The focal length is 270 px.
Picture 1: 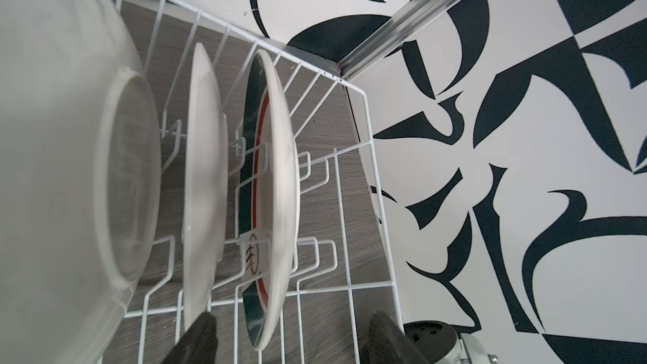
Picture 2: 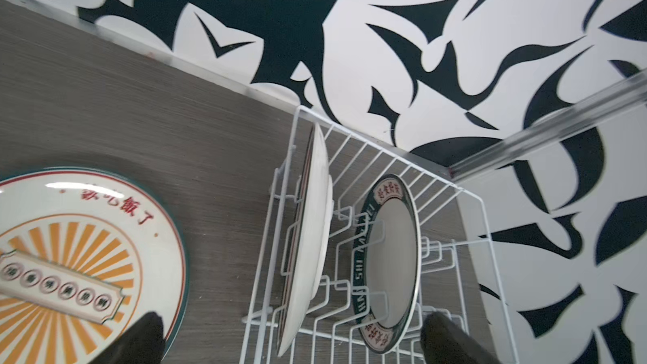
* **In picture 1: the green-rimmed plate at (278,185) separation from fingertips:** 6 cm.
